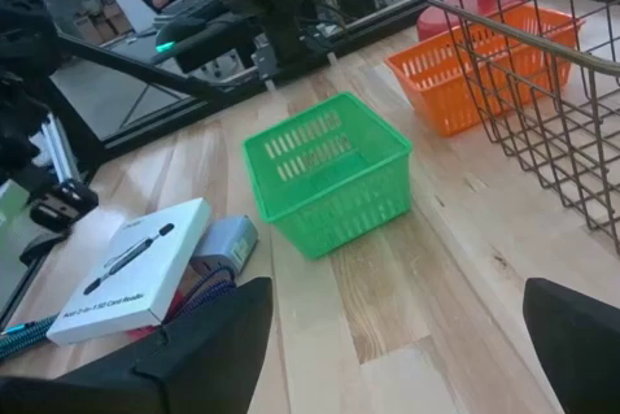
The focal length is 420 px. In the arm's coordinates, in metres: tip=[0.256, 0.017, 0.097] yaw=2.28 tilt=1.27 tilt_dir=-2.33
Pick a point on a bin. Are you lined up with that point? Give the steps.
Bin: at (330, 166)
Where the gripper would land, going straight down: below the image
Offset right in the image: about -0.079 m
Offset up in the image: about 0.283 m
Image right, in the arm's axes = (cos(yaw), sin(yaw)) = (cos(2.28), sin(2.28)) = (-0.651, 0.759)
Image up, in the arm's axes = (-sin(yaw), cos(yaw)) = (-0.759, -0.651)
Move = offset right * image right + offset up * image up = -0.079 * (-0.651, 0.759) + 0.283 * (-0.759, -0.651) = (-0.163, -0.244) m
Target = tip + move = (0.256, 0.017) + (-0.163, -0.244) = (0.093, -0.227) m
Distance to move = sqrt((-0.163)^2 + (-0.244)^2) = 0.293 m
Lined up (within 0.02 m)? 0.293 >= 0.02, so no
